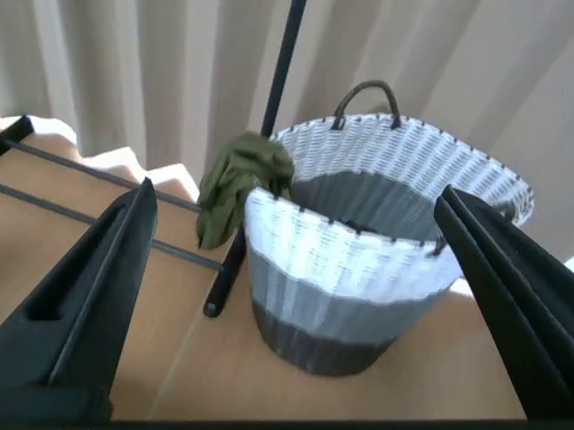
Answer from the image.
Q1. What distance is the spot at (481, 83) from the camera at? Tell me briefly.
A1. The distance between the lens and the spot at (481, 83) is 0.79 m.

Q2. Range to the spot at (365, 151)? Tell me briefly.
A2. The spot at (365, 151) lies at roughly 0.81 m from the camera.

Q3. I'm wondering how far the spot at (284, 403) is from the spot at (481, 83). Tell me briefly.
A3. Measured point to point, the spot at (481, 83) and the spot at (284, 403) are 0.75 m apart.

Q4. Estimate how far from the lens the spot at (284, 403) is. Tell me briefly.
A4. The range from the camera to the spot at (284, 403) is 0.77 m.

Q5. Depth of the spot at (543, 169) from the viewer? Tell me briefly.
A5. From the viewpoint of this photo, the spot at (543, 169) is 0.86 m away.

